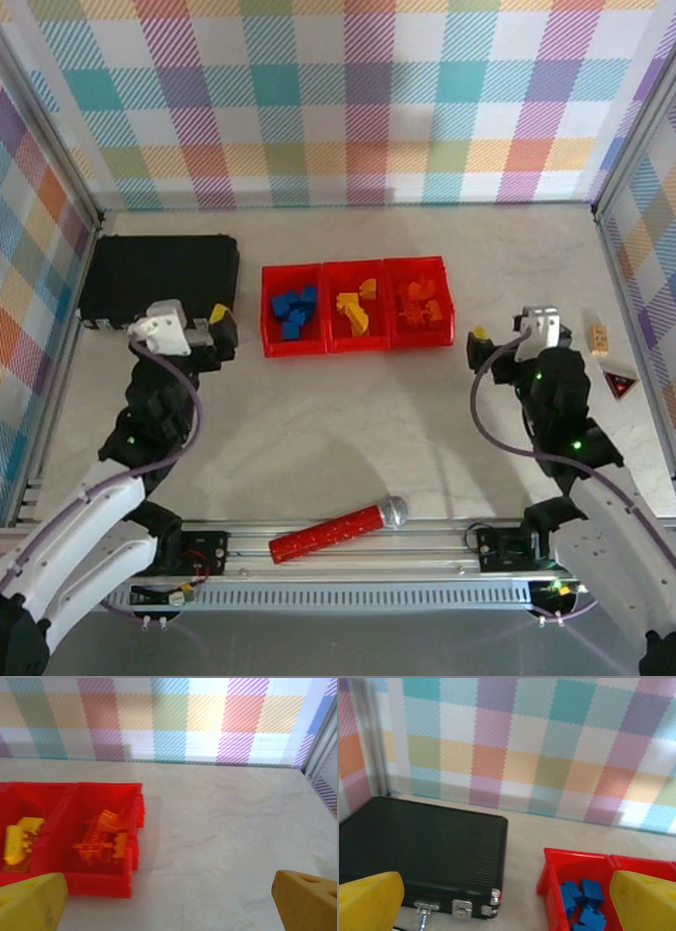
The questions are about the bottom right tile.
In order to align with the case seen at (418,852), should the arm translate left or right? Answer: left
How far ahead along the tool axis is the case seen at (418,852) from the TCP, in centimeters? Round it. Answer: 19 centimeters
